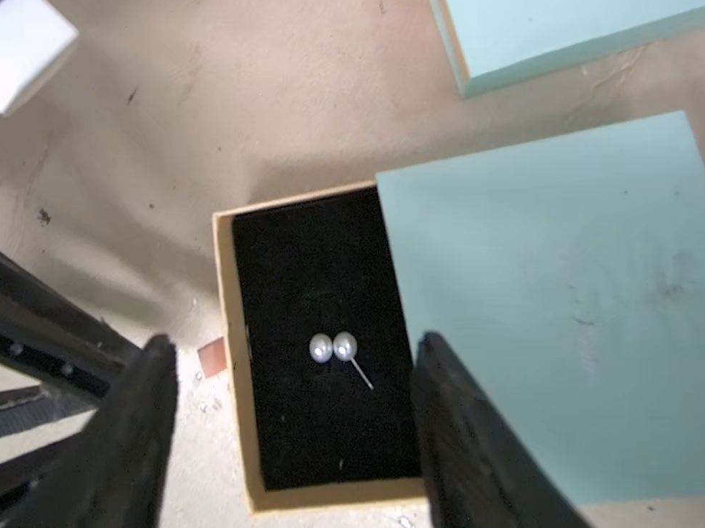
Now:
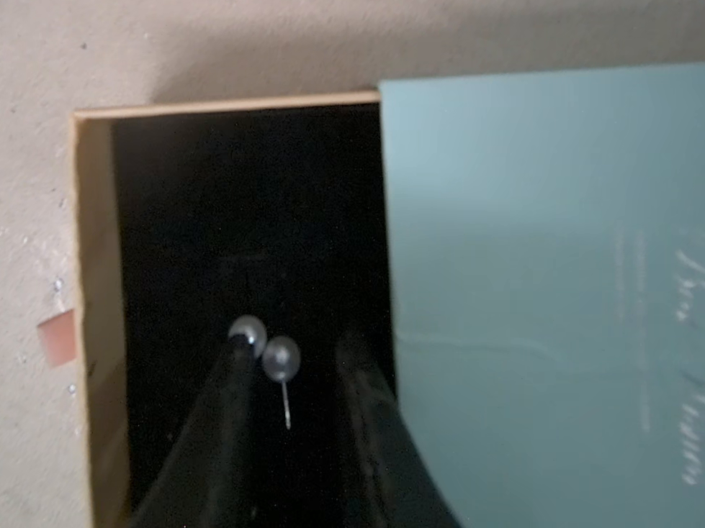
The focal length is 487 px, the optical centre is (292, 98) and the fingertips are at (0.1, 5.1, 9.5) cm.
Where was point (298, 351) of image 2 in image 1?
[355, 341]
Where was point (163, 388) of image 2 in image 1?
[275, 385]
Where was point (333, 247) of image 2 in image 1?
[366, 280]
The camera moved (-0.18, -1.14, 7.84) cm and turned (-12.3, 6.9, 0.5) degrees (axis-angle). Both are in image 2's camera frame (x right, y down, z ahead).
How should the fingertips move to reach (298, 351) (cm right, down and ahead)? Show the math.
Same point in image 1: (355, 341)
Lens distortion: small
Without the rotation = (355, 341) rotated by (12.3, -6.9, -0.5) degrees = (295, 220)
Parallax in y = 220 - 351 = -131 px
Pixels from centre = 220 - 98 = 122 px
Depth = (focal length * move down - pixels from centre * move ahead) / parallax = (487 * (-1.14) - 122 * 7.84) / (-131) = (-555.18 - 956.48) / (-131) = -1511.66 / (-131) = 11.5 cm
Right of the camera ≈ 0.1 cm
Down from the camera ≈ 5.6 cm
From the fingertips = (right, down, depth) - fingertips = (0.1, 5.6, 11.5) - (0.1, 5.1, 9.5) = (0.0, 0.5, 2.0) cm
Between the fingers? no
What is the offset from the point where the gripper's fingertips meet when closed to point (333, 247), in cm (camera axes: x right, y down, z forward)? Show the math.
Same point in image 1: (366, 280)
Lens distortion: small, but non-square pixels can throw off triangulation
Depth ≈ 10.7 cm
Right of the camera ≈ 0.9 cm
Down from the camera ≈ 3.1 cm
From the fingertips = (right, down, depth) - fingertips = (0.9, 3.1, 10.7) - (0.1, 5.1, 9.5) = (0.8, -2.0, 1.2) cm
Between the fingers? no
